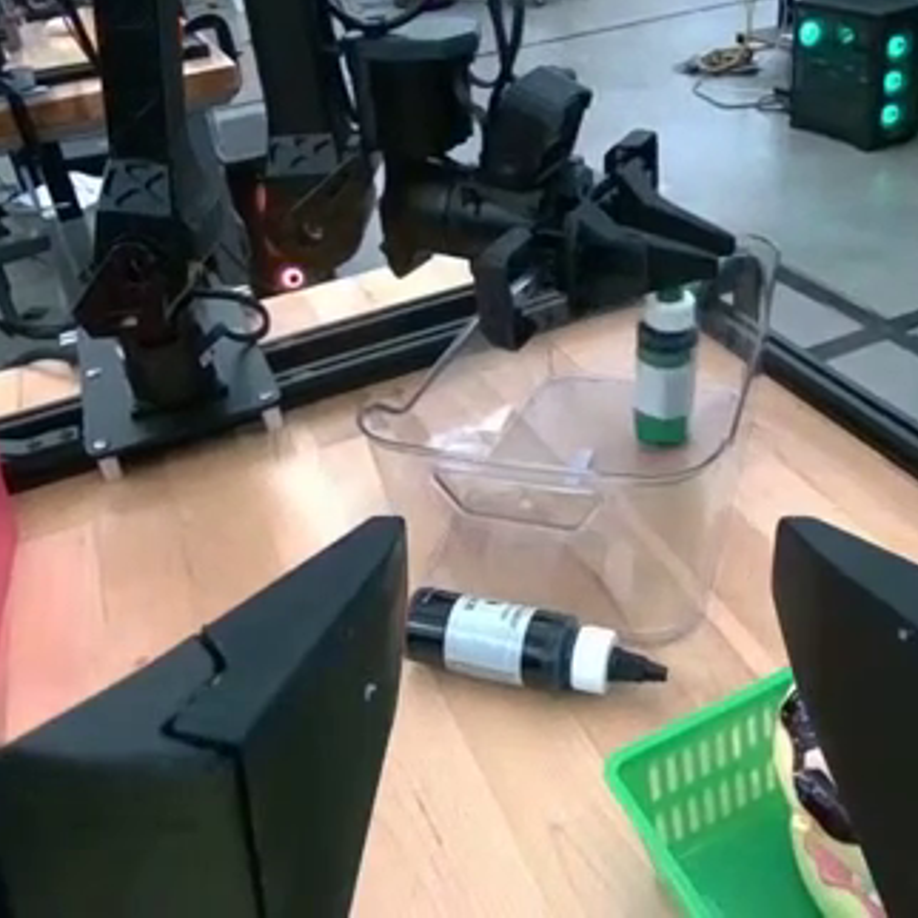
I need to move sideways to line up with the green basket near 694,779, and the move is 54 millimetres to the right.
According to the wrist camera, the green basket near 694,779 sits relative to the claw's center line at 192 millimetres down.
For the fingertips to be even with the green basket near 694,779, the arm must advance 170 millimetres.
